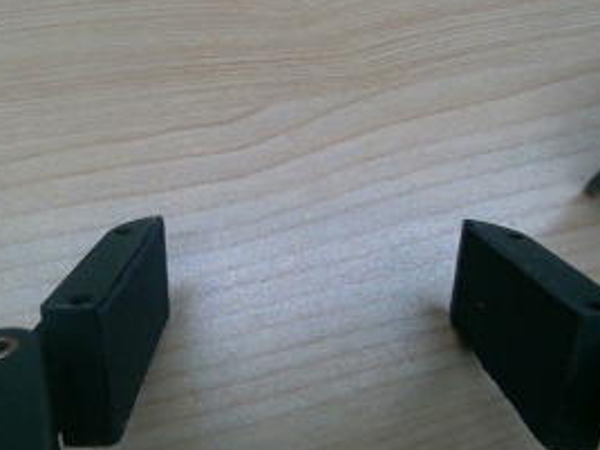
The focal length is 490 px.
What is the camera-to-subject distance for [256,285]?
11.1 cm

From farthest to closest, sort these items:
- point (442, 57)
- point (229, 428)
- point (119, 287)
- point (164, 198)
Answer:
point (442, 57) → point (164, 198) → point (229, 428) → point (119, 287)

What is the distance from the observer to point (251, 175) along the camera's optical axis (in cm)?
12.6

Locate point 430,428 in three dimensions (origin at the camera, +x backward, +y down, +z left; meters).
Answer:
(-0.099, 0.041, -0.026)

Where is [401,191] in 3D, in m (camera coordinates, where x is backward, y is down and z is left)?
(-0.127, -0.009, -0.026)

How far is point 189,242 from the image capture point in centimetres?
11.5

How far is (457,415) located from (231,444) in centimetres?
4.6

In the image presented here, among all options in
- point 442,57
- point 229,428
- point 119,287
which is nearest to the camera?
point 119,287

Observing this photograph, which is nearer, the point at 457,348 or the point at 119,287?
the point at 119,287

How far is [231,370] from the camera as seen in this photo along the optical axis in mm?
101

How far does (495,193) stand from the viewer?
12.8 cm

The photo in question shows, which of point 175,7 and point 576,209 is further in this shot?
point 175,7

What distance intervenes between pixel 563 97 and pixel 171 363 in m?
0.13

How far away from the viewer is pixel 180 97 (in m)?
0.14

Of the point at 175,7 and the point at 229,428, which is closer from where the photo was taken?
the point at 229,428

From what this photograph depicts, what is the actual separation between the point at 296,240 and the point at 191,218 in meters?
0.03

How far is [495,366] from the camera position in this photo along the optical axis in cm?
8.1

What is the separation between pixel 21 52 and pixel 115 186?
2.42 inches

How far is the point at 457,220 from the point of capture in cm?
12.4

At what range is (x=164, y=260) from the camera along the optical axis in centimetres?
9.2

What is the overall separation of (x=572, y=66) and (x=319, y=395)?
0.416 feet

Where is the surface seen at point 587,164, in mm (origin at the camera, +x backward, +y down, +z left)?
(-135, -16, -76)

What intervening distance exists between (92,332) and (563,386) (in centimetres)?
6.3
